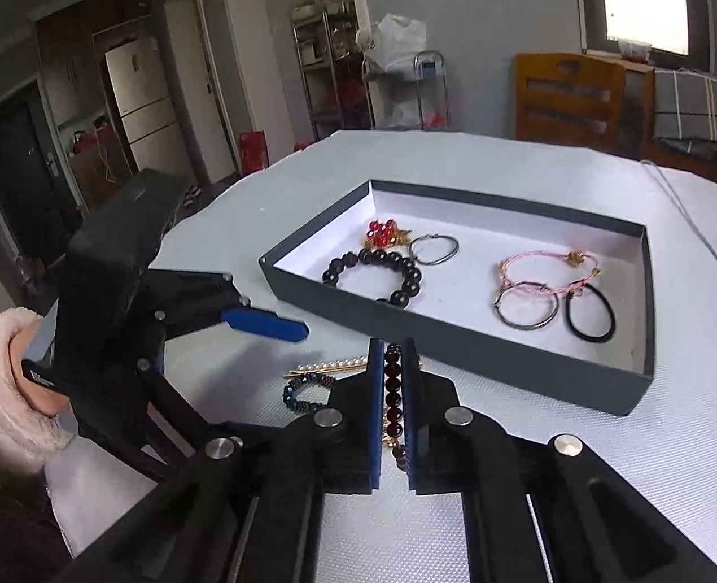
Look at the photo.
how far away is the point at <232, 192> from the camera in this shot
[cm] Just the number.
56.5
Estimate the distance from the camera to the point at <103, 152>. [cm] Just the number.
244.6
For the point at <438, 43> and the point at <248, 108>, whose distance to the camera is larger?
point at <248, 108>
